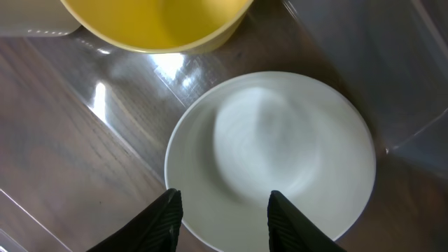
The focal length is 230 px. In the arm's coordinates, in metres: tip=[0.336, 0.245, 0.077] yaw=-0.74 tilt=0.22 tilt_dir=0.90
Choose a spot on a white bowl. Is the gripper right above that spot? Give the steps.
White bowl: at (271, 134)
Where the gripper would land: (223, 146)
Gap right in the image ≈ 0.037 m
Gap up in the image ≈ 0.010 m
Image right, in the arm's axes = (cos(yaw), sin(yaw)) = (cos(-0.74), sin(-0.74)) = (0.738, -0.674)
Image up, in the arm's axes = (-sin(yaw), cos(yaw)) = (0.674, 0.738)
Move = gap right × image right + gap up × image up = 0.037 × (0.738, -0.674) + 0.010 × (0.674, 0.738) = (0.034, -0.018) m
Target = tip + move = (0.336, 0.245) + (0.034, -0.018) = (0.370, 0.227) m
Length of the move = √(0.034² + (-0.018)²) = 0.038 m
Lined up (within 0.02 m)? 0.038 ≥ 0.02, so no
